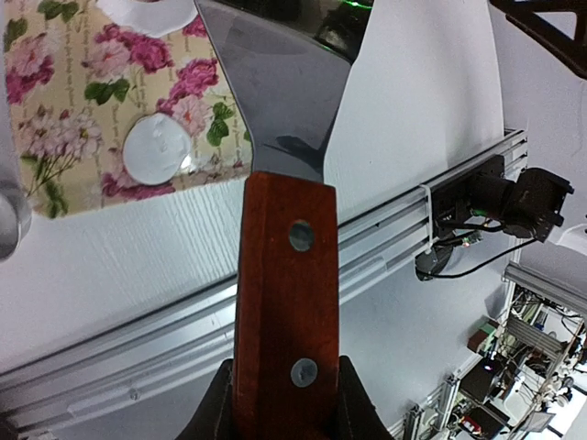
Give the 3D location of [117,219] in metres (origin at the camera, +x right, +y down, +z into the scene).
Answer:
(-0.140, 0.004, 0.236)

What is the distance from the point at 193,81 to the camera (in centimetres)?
23.0

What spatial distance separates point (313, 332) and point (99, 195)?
0.733ft

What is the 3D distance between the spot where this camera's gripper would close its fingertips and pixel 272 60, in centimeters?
10.5

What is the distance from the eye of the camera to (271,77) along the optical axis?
0.099 meters

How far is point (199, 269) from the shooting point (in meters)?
0.281

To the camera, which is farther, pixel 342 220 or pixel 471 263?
pixel 471 263

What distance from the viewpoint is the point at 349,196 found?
0.333 metres

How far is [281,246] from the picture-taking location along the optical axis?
0.224ft

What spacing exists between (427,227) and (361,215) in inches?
4.41

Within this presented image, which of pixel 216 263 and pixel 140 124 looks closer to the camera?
pixel 140 124

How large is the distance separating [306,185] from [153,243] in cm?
22.0

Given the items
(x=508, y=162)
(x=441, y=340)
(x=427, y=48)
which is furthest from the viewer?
(x=441, y=340)

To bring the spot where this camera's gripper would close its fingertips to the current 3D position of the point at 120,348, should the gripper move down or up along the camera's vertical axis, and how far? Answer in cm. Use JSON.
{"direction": "down", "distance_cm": 7.8}

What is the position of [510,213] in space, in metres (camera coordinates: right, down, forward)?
(0.284, -0.002, 0.325)

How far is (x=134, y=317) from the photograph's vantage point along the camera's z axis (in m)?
0.264

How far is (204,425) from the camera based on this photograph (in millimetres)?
58

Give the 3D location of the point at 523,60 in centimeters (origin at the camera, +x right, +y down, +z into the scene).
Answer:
(40.0, -25.8, 37.6)

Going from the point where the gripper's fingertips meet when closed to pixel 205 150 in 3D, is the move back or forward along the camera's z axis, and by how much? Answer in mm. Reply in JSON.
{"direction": "forward", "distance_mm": 158}

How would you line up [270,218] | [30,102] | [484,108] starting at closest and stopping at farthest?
[270,218], [30,102], [484,108]

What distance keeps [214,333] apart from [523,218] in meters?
0.381

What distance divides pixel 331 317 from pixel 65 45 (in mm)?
261

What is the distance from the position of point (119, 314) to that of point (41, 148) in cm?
16.4

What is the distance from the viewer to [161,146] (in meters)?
0.230

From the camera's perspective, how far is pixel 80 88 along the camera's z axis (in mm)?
192

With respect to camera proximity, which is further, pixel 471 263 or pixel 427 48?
pixel 471 263

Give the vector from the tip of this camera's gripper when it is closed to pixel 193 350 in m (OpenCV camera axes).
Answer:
(-0.093, 0.086, 0.192)
